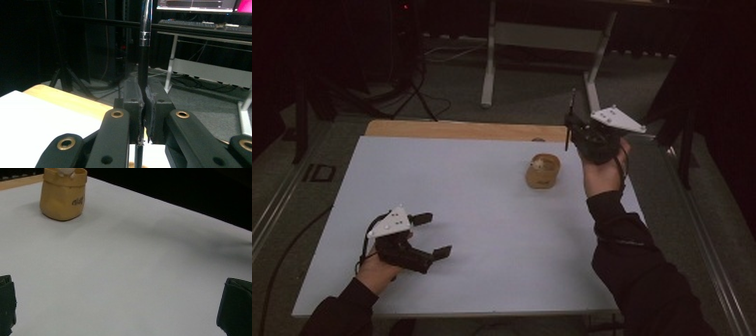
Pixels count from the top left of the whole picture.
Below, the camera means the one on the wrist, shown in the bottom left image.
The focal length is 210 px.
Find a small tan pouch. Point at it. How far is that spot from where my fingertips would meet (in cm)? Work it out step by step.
Where the fingertips would meet: at (114, 291), depth ≈ 11.4 cm
Small tan pouch: at (63, 193), depth ≈ 34.4 cm
Forward = object depth - fingertip depth = 34.4 - 11.4 = 23.0 cm
Right of the fingertips ≈ -6.5 cm
Down from the fingertips ≈ -14.5 cm
Distance = sqrt(forward^2 + right^2 + down^2) = sqrt(23.0^2 + (-6.5)^2 + (-14.5)^2) = 28.0 cm
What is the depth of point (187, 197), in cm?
59.5
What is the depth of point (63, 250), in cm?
30.2
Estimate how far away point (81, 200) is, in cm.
37.9
